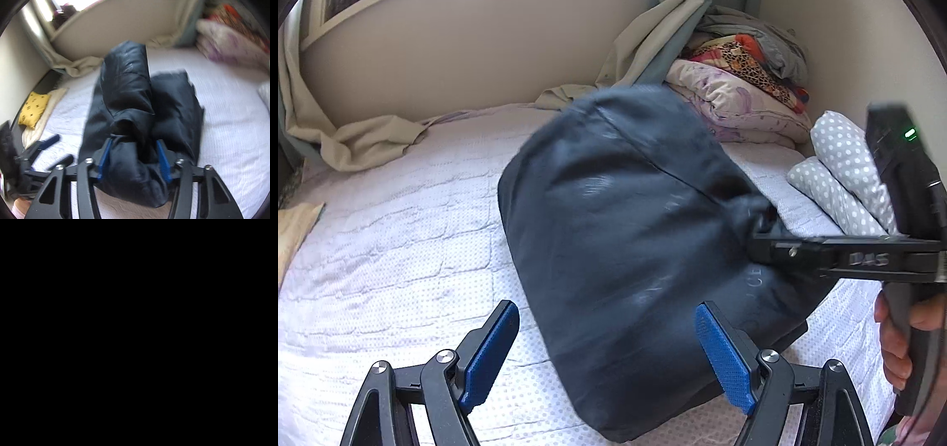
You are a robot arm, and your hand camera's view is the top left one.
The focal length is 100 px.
[INFO] closest to lens, the point at 143,139 or the point at 155,53: the point at 143,139
[INFO] distance from camera to the dark jacket located at 135,104: 0.13 metres
[INFO] which farther the point at 63,47 or the point at 173,63: the point at 63,47
[INFO] front-most of the point at 77,78, the point at 170,180: the point at 170,180
[INFO] the point at 52,80 distance to camera: 0.93 metres
[INFO] d(the point at 143,139, the dark jacket located at 135,104): 0.04 metres
[INFO] straight-line distance the point at 173,63 to the point at 52,80: 1.30 metres
